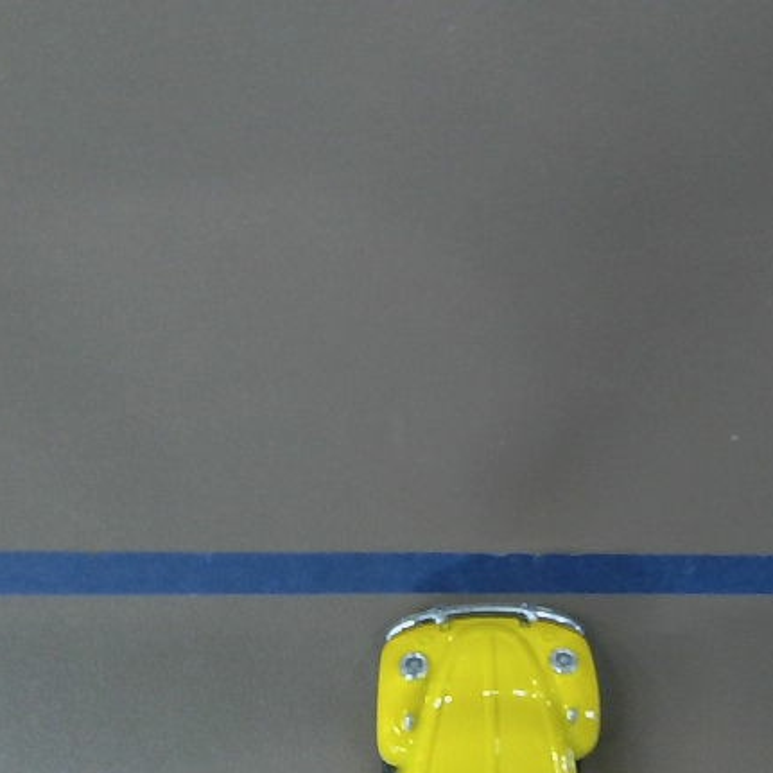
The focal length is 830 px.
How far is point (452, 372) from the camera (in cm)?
18.0
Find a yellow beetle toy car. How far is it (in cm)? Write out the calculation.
Position in the image: (488, 686)
Opposite edges: (377, 732), (598, 732)
Size in the image = 598 - 377 = 221 px
Physical size ~ 4.7 cm
Distance = focal length * physical size / size in the image = 830 * 4.7 / 221 = 17.7 cm
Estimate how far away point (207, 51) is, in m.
0.159
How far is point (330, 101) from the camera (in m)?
0.164
